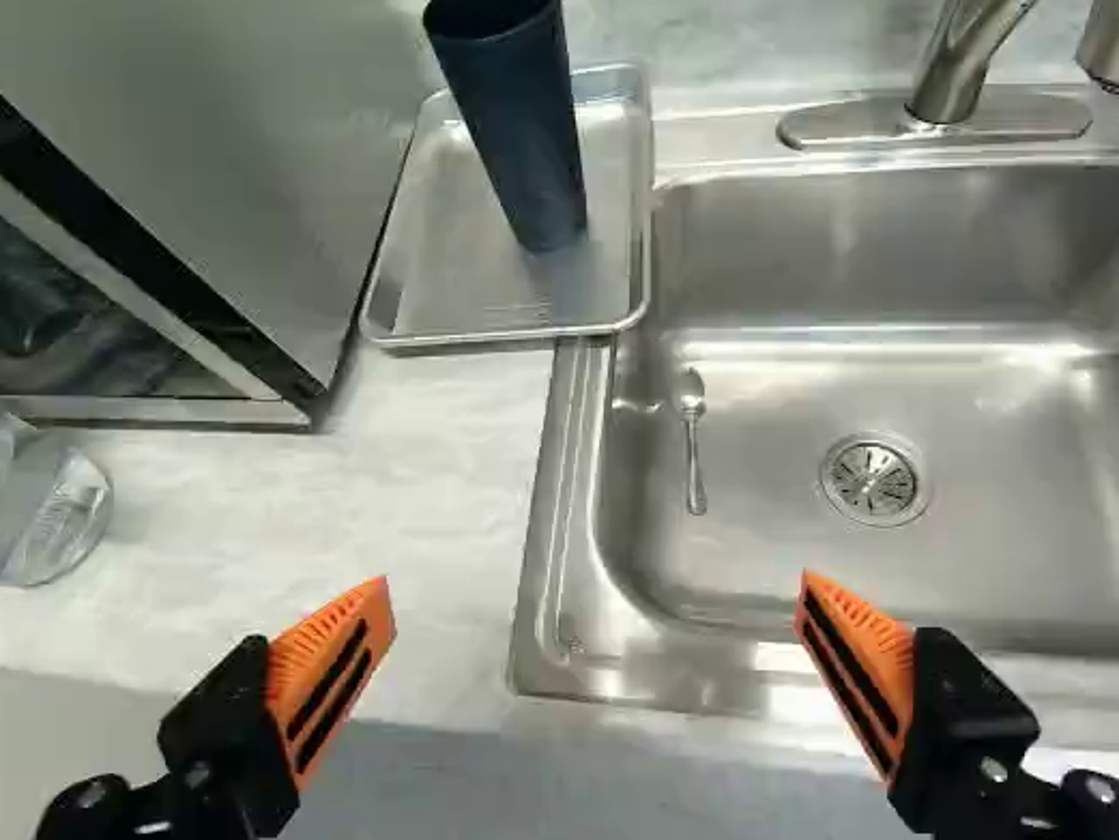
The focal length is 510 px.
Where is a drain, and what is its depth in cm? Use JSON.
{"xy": [877, 478], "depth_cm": 55.0}
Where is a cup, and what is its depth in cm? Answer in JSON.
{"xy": [512, 125], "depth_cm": 34.4}
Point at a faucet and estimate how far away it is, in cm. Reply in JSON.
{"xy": [980, 18], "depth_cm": 34.4}
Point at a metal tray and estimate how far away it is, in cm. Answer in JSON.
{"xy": [617, 254], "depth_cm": 42.2}
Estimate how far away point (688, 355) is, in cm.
61.0
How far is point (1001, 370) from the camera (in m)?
0.569
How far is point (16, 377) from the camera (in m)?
0.378
